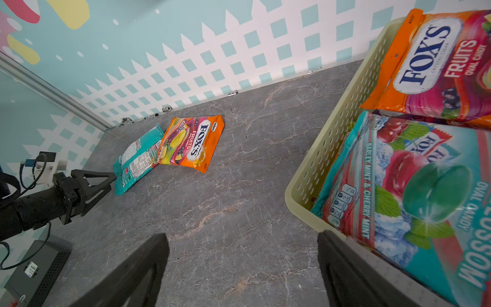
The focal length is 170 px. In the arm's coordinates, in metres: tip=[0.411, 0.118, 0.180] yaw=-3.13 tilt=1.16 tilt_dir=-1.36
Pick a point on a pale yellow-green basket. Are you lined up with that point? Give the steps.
Pale yellow-green basket: at (304, 188)
Going straight down, the gripper lands at: (296, 272)
Error right in the image ≈ 0.034 m
Error up in the image ≈ 0.074 m
Image right, in the arm's axes = (cos(yaw), sin(yaw)) = (cos(-3.13), sin(-3.13)) = (-1.000, -0.012)
Image up, in the arm's axes = (-sin(yaw), cos(yaw)) = (0.012, -1.000)
Move = error right · image right + error up · image up = 0.034 · (-1.000, -0.012) + 0.074 · (0.012, -1.000) = (-0.033, -0.074) m
Target = tip + move = (0.411, 0.118) + (-0.033, -0.074) = (0.378, 0.044) m
Distance to move = √((-0.033)² + (-0.074)²) = 0.081 m
Lined up (within 0.02 m)? 0.081 ≥ 0.02, so no
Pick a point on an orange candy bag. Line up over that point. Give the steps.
Orange candy bag: at (435, 67)
Going straight down, the gripper lands at: (296, 272)
Error right in the image ≈ 0.197 m
Error up in the image ≈ 0.167 m
Image right, in the arm's axes = (cos(yaw), sin(yaw)) = (cos(-3.13), sin(-3.13)) = (-1.000, -0.012)
Image up, in the arm's axes = (-sin(yaw), cos(yaw)) = (0.012, -1.000)
Move = error right · image right + error up · image up = 0.197 · (-1.000, -0.012) + 0.167 · (0.012, -1.000) = (-0.195, -0.169) m
Target = tip + move = (0.411, 0.118) + (-0.195, -0.169) = (0.216, -0.051) m
Distance to move = √((-0.195)² + (-0.169)²) = 0.258 m
Already lined up (within 0.02 m)? 0.258 ≥ 0.02, so no
